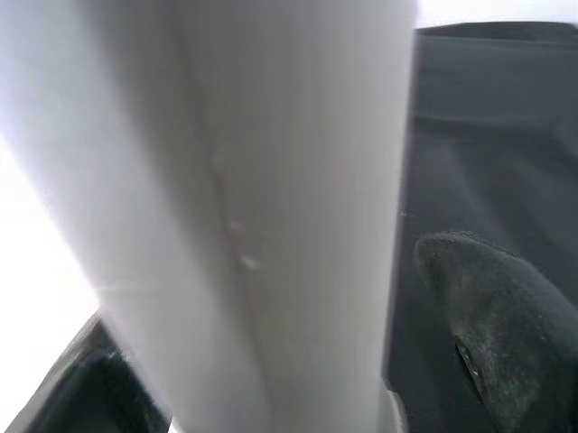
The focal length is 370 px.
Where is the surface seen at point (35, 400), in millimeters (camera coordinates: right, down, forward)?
(-39, 29, 57)

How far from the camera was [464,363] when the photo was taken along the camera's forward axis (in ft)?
0.255

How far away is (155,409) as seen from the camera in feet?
0.231

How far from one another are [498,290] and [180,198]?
0.082m

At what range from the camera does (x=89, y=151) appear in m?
0.109

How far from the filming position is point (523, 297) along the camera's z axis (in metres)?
0.063

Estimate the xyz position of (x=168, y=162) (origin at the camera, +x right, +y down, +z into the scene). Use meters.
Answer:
(-0.035, -0.014, 0.106)

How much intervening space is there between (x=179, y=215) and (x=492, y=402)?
0.282 feet

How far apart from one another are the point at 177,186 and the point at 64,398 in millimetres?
61

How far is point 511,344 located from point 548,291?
0.44 inches

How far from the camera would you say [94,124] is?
108 millimetres

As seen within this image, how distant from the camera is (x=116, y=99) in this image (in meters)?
0.108

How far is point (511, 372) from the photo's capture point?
6.4cm

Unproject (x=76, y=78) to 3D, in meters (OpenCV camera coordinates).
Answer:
(-0.065, -0.041, 0.110)

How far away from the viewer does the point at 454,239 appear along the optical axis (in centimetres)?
8.8

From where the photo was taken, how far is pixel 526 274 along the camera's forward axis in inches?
2.61

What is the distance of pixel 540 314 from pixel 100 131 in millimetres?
116
